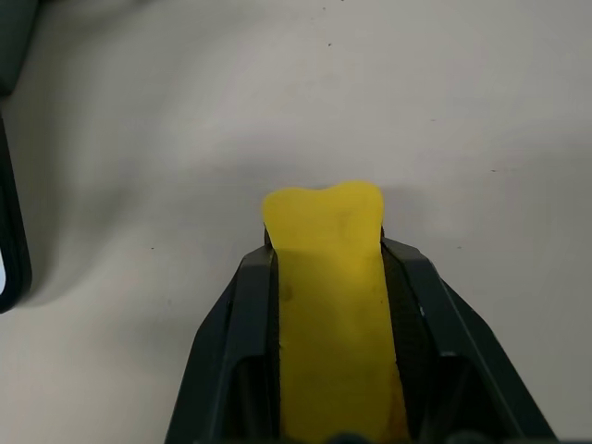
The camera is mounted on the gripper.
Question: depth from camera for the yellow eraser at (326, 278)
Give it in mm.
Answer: About 90mm

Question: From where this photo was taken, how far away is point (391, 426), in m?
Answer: About 0.075m

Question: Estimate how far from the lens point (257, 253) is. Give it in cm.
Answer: About 9.0cm

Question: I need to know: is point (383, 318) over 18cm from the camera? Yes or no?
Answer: No

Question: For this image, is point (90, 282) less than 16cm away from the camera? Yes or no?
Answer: Yes

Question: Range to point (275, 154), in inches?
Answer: About 5.1in

